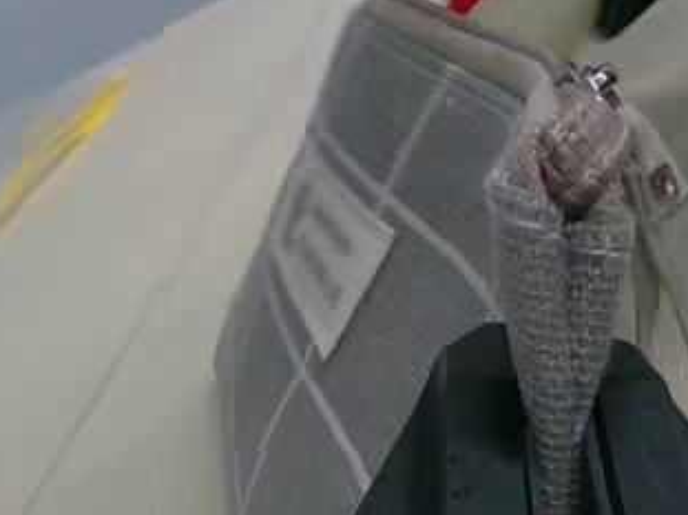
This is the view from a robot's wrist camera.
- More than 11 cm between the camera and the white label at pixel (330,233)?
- yes
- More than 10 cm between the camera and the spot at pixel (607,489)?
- no
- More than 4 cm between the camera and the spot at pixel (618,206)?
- yes
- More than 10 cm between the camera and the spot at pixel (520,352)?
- no
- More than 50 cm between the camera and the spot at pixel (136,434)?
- no
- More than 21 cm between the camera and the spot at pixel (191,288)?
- yes
